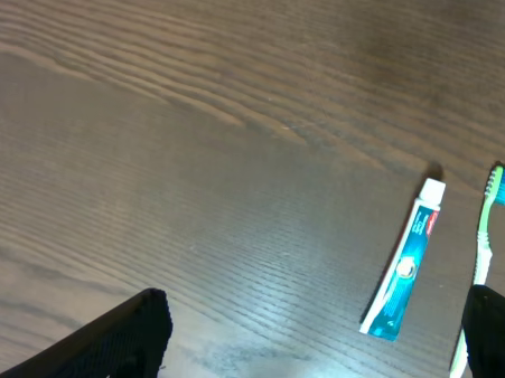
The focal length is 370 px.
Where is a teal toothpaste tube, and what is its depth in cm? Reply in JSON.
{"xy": [385, 312], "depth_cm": 30.7}
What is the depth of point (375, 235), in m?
0.32
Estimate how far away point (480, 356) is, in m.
0.09
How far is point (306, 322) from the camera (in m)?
0.33
